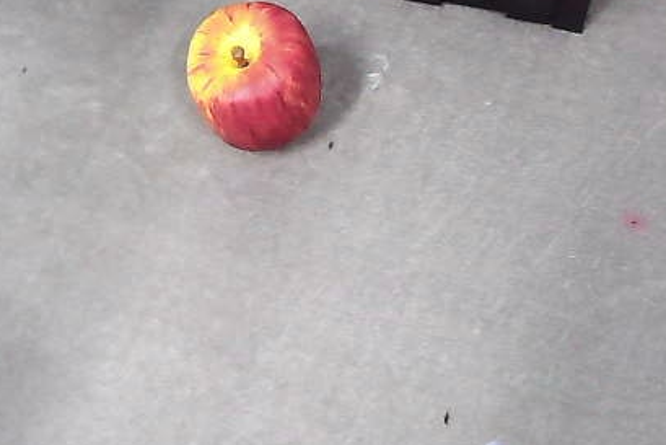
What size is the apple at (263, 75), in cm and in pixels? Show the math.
Real span ≈ 6.9 cm
Opposite edges: (188, 75), (319, 75)
Span in pixels = 319 - 188 = 131 px
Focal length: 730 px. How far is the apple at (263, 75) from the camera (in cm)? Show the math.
Depth = focal length × real span / span in pixels = 730 × 6.9 / 131 = 38.5 cm
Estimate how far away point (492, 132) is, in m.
0.40
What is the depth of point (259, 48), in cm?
37.1
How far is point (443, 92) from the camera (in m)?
0.41
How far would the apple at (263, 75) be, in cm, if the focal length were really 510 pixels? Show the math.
Depth = focal length × real span / span in pixels = 510 × 6.9 / 131 = 26.9 cm
